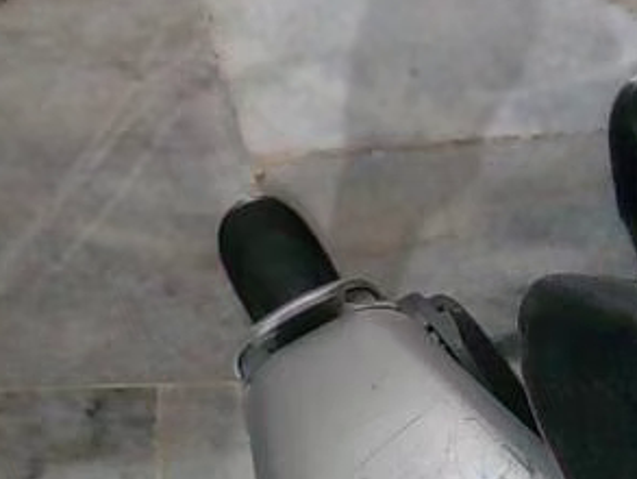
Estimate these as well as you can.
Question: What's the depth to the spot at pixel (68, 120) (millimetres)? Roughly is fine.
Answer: 625mm

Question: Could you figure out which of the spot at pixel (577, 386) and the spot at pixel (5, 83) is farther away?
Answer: the spot at pixel (5, 83)

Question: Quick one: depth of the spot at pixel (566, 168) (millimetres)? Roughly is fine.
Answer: 660mm

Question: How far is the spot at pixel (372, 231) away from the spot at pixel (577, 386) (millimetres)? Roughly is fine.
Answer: 557mm

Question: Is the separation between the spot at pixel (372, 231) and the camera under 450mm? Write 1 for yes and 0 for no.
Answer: 0

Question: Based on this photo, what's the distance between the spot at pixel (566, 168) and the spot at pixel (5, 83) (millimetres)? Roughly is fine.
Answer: 412mm

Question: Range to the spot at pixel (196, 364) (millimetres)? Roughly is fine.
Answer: 650mm

